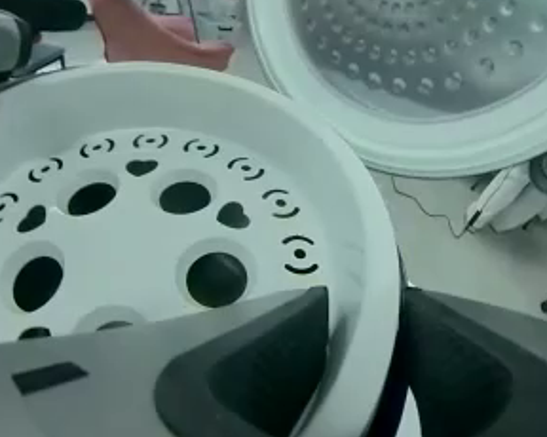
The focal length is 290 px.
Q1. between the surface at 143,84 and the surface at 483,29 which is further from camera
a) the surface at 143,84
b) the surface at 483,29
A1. a)

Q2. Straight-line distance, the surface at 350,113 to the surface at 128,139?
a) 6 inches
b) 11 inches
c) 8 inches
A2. a)

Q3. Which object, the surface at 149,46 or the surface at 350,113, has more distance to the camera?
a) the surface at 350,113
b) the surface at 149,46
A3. b)

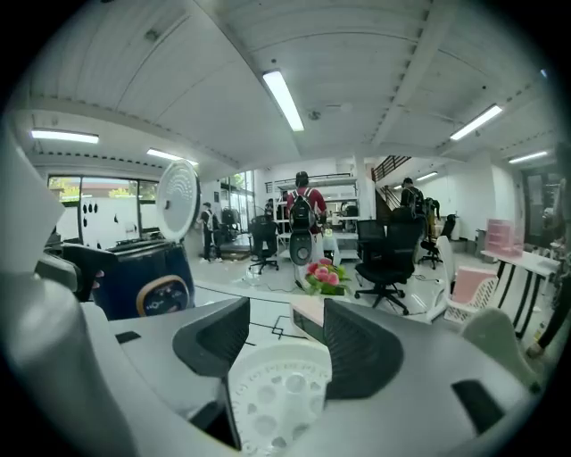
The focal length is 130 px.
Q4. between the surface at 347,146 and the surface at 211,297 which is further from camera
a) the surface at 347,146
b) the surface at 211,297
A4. a)

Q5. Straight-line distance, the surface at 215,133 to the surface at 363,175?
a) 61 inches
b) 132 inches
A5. b)

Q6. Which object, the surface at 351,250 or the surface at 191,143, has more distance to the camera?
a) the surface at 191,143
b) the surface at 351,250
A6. b)

